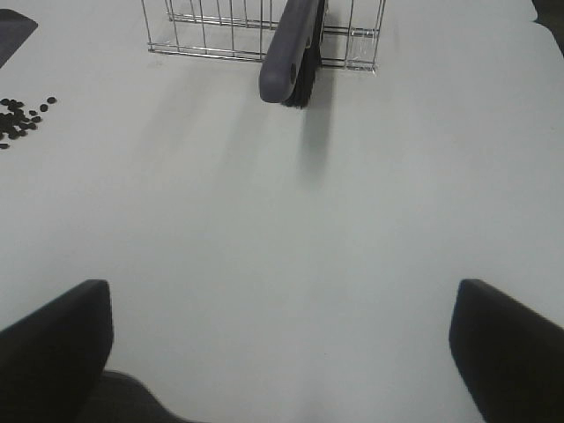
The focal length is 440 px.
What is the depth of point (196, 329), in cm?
34.5
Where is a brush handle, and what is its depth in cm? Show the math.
Position in the image: (293, 35)
Edges: (271, 43), (302, 55)
Size in pixels = sqrt((302 - 271)^2 + (55 - 43)^2) = 33 px
Actual size ≈ 2.8 cm
Distance from the camera = focal length * actual size / size in pixels = 440 * 2.8 / 33 = 37.3 cm
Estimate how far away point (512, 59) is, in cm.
58.3
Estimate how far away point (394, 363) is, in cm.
33.2
